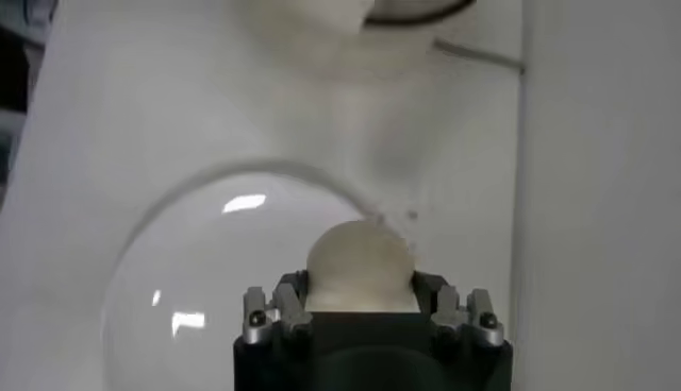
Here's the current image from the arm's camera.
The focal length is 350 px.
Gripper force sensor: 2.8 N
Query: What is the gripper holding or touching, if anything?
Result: A pale, rounded object, it seems.
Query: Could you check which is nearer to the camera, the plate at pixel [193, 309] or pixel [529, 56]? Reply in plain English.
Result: That's the plate at pixel [193, 309].
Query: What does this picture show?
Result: A black gripper with metal joints is over a pale, rounded object, next to a shiny, round white dish on a white surface.
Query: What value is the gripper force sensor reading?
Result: The gripper force sensor reads 2.8 N.
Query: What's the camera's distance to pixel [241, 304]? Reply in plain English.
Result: It's 15 inches away.
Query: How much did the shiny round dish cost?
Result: Can't tell from the photo.
